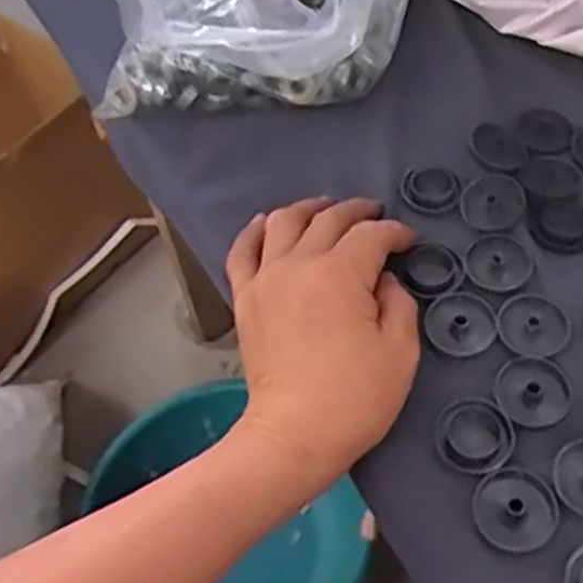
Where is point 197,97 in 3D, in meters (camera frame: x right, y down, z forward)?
(-0.056, -0.114, 0.502)

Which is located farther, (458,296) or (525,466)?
(458,296)

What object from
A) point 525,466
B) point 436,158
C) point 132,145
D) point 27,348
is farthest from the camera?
point 27,348

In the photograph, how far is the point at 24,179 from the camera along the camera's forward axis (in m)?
0.89

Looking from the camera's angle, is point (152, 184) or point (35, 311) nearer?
point (152, 184)

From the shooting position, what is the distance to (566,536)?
0.35 m

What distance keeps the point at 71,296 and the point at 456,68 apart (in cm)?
65.2

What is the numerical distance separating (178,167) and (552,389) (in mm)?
241

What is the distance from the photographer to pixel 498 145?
46.0 cm

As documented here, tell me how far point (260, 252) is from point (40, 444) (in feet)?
1.35

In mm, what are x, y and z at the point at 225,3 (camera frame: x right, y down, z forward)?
(-36, -154, 450)

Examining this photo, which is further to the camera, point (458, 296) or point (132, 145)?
point (132, 145)

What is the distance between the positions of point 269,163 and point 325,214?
8.5 centimetres

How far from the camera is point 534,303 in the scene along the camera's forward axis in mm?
409

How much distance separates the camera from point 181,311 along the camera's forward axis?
0.98 meters

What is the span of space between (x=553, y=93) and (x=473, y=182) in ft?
0.28

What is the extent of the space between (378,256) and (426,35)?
17.5cm

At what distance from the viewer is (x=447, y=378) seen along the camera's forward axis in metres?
0.40

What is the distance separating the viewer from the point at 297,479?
0.35 metres

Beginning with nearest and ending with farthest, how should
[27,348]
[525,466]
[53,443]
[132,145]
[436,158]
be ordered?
[525,466] → [436,158] → [132,145] → [53,443] → [27,348]

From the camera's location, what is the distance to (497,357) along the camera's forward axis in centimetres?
39.7

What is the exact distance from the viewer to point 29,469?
2.354ft

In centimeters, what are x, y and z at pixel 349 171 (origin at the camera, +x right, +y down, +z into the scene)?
(3.2, -6.7, 47.6)
